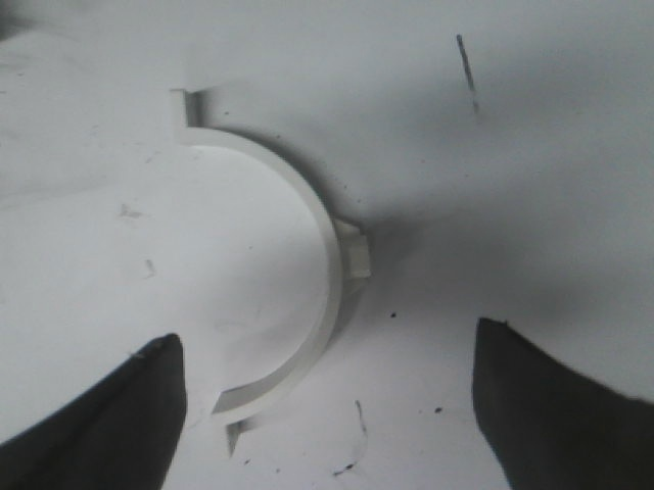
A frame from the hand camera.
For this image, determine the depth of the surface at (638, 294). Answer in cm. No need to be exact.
23cm
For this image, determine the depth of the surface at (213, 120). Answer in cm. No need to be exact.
22cm
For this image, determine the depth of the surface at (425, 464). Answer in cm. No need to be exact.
23cm
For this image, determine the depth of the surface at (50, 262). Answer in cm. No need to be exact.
22cm
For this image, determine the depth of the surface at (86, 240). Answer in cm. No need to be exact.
22cm
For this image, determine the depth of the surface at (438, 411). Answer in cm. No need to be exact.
23cm
